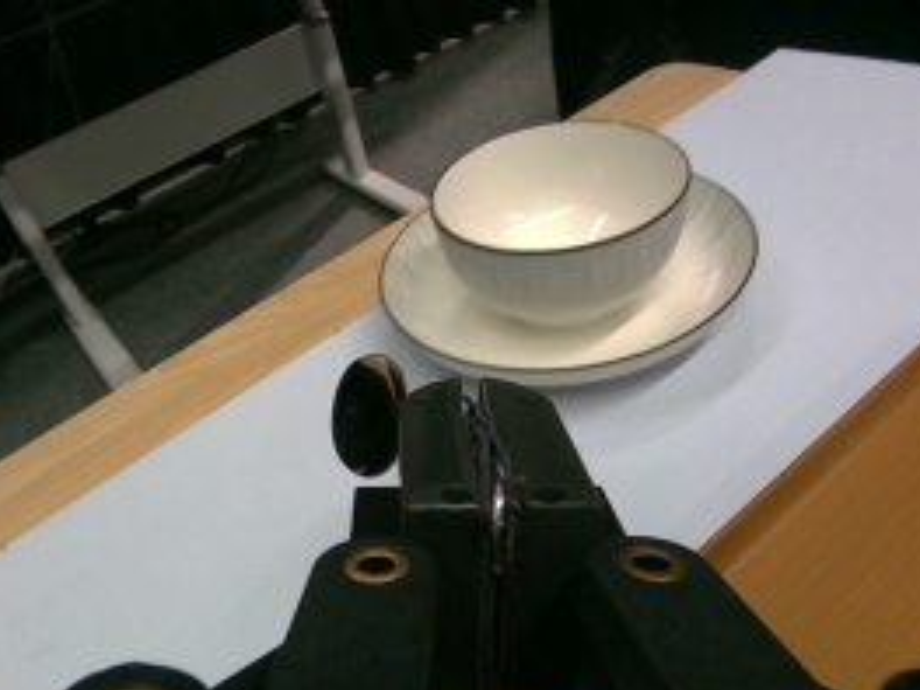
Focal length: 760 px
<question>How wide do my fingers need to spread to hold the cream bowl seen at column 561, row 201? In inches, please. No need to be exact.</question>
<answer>4</answer>
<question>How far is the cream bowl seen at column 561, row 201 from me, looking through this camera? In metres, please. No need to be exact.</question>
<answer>0.39</answer>
